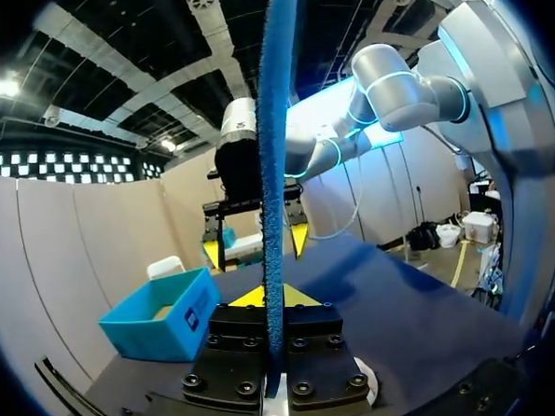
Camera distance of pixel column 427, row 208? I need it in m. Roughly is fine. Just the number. 1.99
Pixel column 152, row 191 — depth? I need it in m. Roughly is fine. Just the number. 2.41
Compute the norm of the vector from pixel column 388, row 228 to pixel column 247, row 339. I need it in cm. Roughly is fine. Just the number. 241
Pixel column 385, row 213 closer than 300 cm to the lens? Yes
